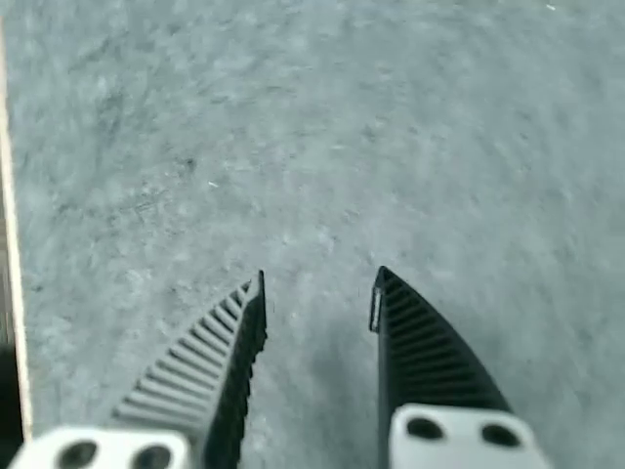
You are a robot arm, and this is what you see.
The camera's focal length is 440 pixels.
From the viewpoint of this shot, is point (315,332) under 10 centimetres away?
nope
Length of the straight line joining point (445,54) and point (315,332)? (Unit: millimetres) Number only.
141
